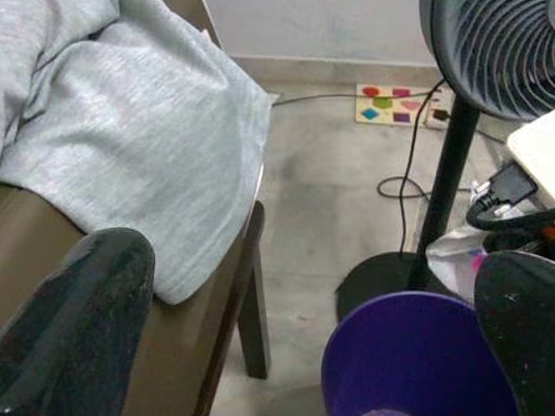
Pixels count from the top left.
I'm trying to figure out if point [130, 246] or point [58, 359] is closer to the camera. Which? point [58, 359]
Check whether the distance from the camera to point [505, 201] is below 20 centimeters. no
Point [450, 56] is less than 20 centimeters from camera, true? no
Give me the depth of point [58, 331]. around 6.4 centimeters
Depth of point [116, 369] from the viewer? around 8.2 centimeters
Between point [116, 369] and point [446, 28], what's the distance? around 49.3 centimeters
